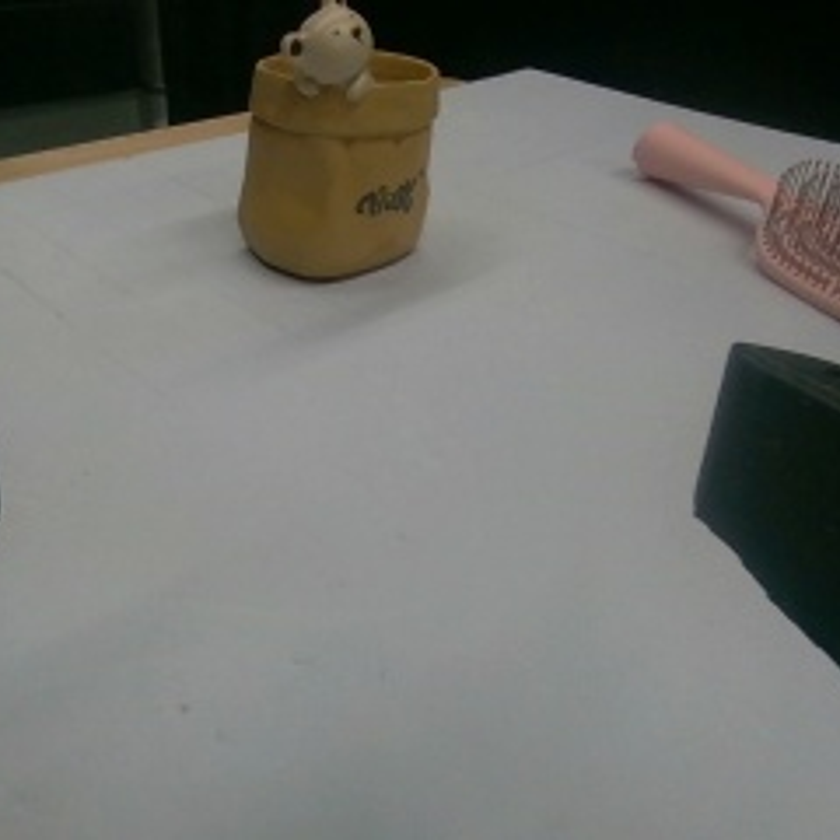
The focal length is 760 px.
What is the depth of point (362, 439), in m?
0.23
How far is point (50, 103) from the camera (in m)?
1.68
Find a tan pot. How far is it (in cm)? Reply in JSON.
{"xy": [330, 211], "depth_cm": 30.1}
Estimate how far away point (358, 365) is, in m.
0.27
